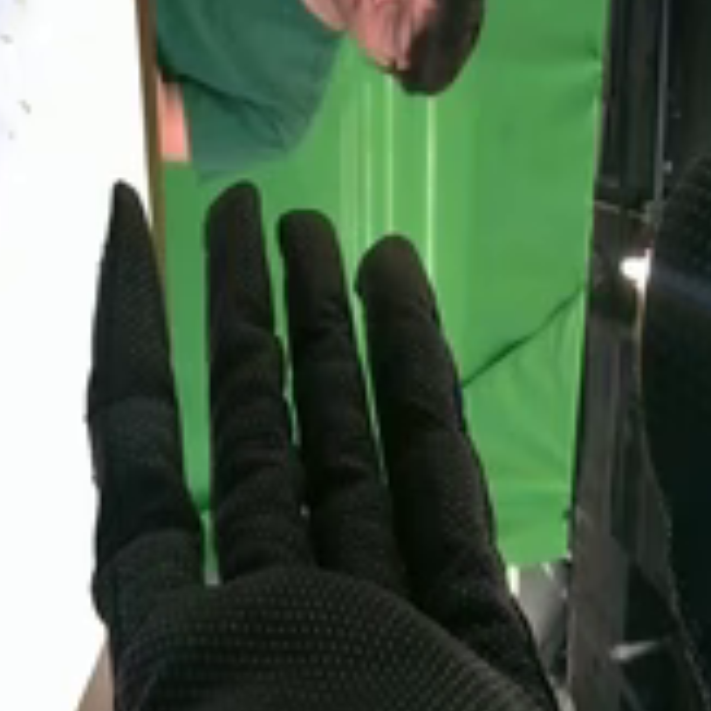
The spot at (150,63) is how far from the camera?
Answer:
50.0 cm
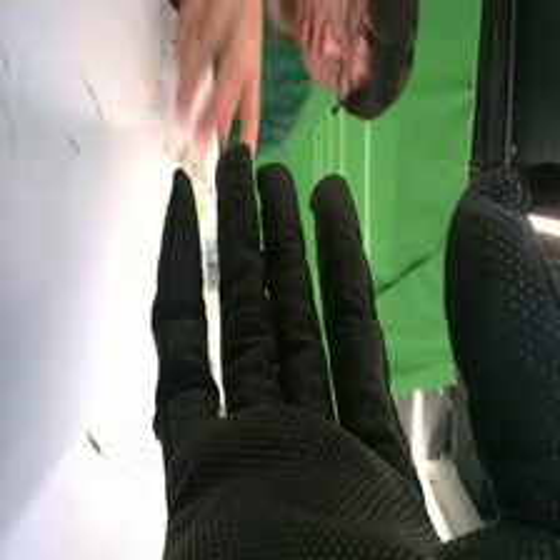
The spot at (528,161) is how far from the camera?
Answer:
210.0 cm
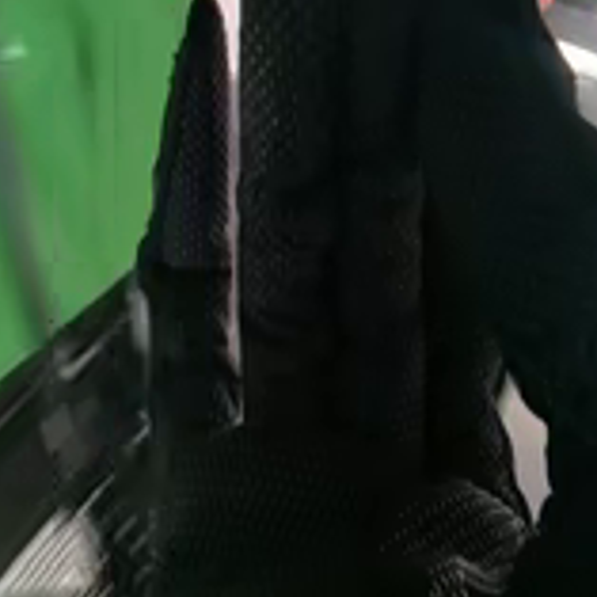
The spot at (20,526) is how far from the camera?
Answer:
209.0 cm
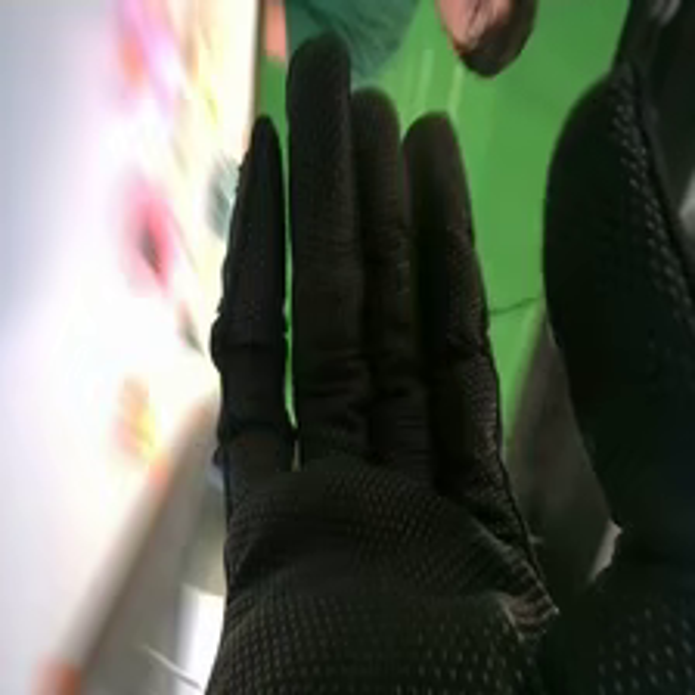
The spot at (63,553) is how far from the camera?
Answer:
20.1 cm
